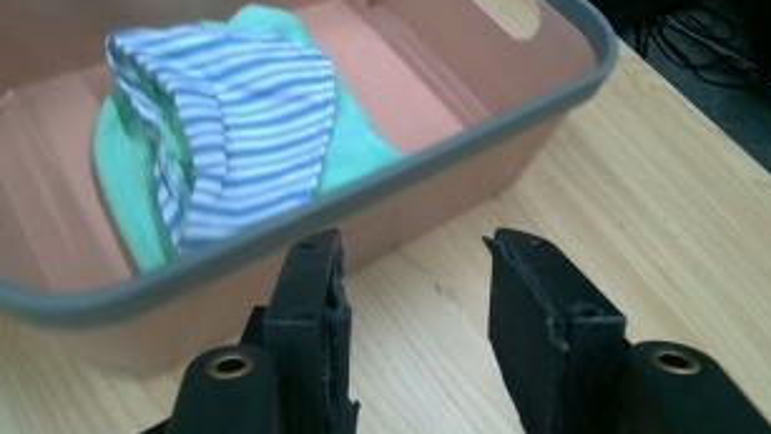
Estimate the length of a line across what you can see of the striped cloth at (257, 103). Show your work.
Actual size ≈ 9.1 cm
Edges: (154, 140), (332, 78)
Size in the image = √((332 - 154)² + (140 - 78)²) = 188 px
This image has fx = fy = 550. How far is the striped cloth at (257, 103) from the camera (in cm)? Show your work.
Depth = focal length × actual size / size in the image = 550 × 9.1 / 188 = 26.6 cm
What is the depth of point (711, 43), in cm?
159.5
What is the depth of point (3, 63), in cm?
26.7
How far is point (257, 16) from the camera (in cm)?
30.4
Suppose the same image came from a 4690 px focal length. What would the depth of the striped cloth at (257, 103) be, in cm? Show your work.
Depth = focal length × actual size / size in the image = 4690 × 9.1 / 188 = 227.0 cm
